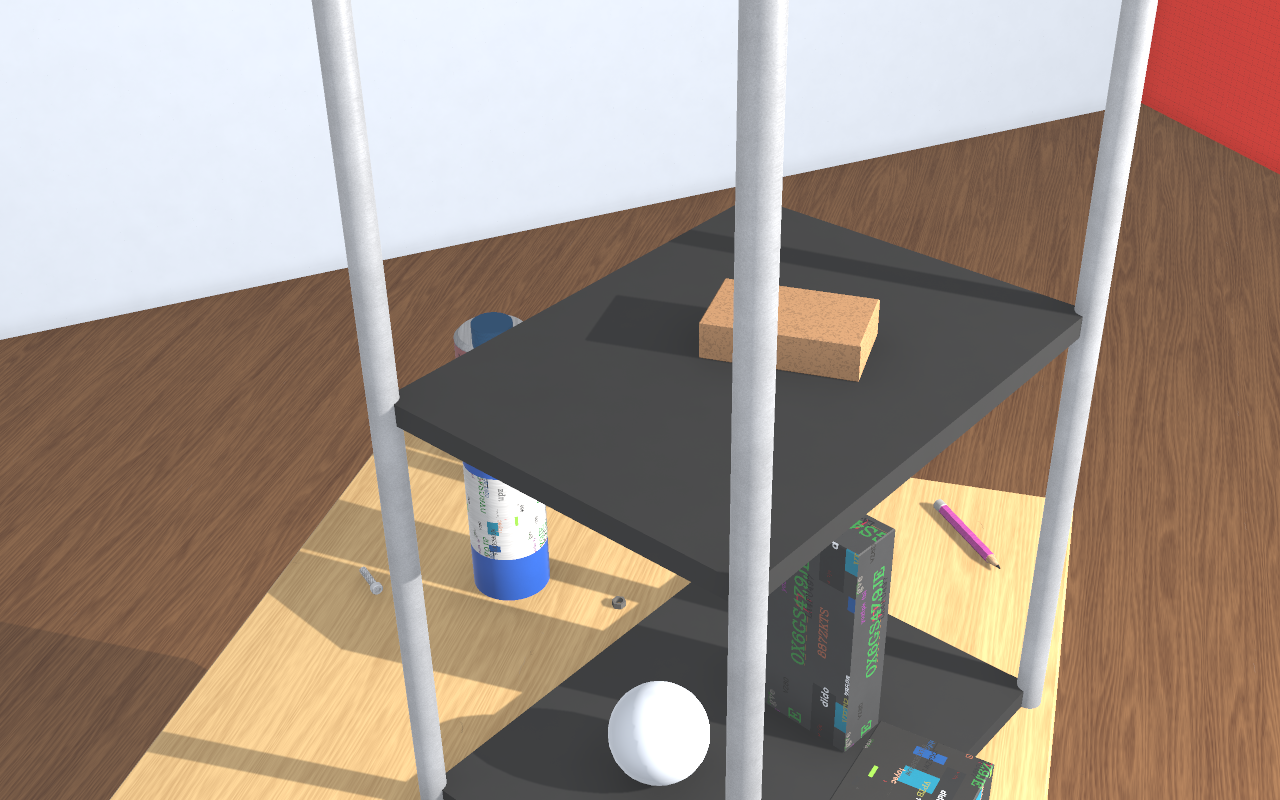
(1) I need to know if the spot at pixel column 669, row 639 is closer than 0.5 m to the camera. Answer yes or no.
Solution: no
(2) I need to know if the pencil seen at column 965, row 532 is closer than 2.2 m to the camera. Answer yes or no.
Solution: yes
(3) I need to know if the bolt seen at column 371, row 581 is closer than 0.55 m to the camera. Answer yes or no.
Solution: no
